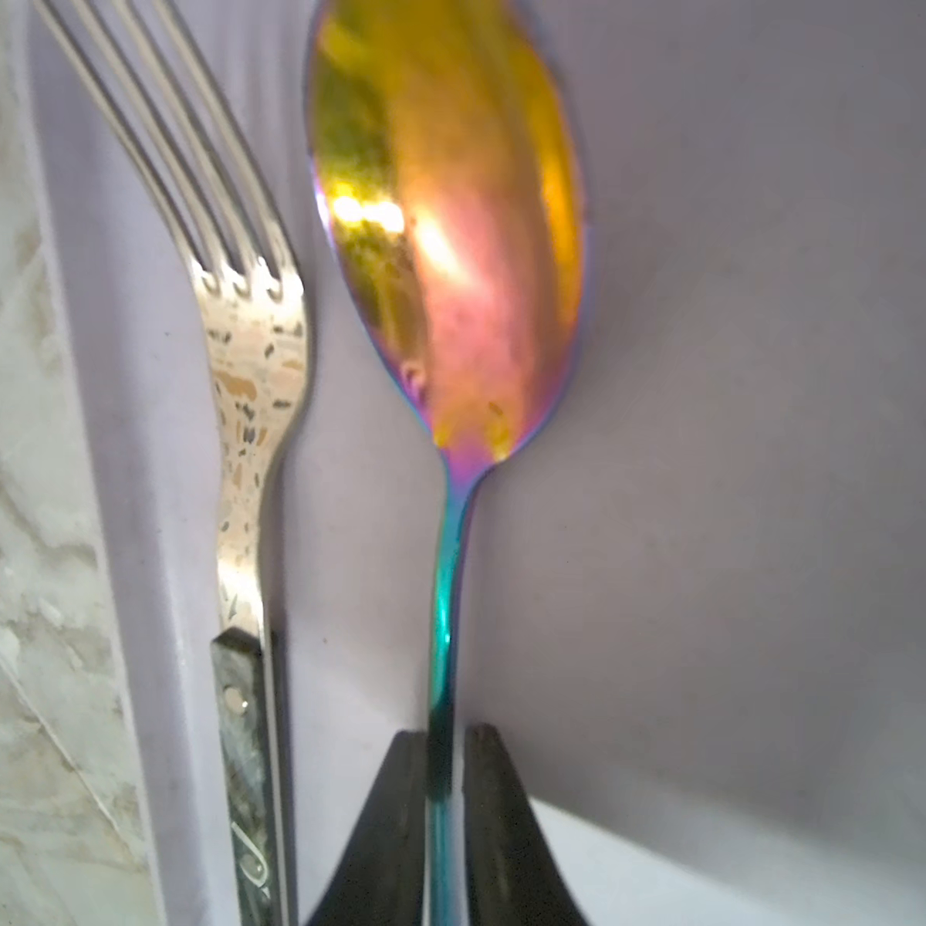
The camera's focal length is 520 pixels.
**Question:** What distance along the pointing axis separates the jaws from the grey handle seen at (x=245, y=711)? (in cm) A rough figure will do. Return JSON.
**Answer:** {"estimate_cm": 1}

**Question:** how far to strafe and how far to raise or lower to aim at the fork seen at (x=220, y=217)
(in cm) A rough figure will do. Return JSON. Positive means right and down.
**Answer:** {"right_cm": -4, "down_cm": -8}

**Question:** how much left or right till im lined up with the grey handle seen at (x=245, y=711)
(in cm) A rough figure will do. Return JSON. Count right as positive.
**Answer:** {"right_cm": -4}

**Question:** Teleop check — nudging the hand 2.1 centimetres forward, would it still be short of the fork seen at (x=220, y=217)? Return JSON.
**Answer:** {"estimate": true}

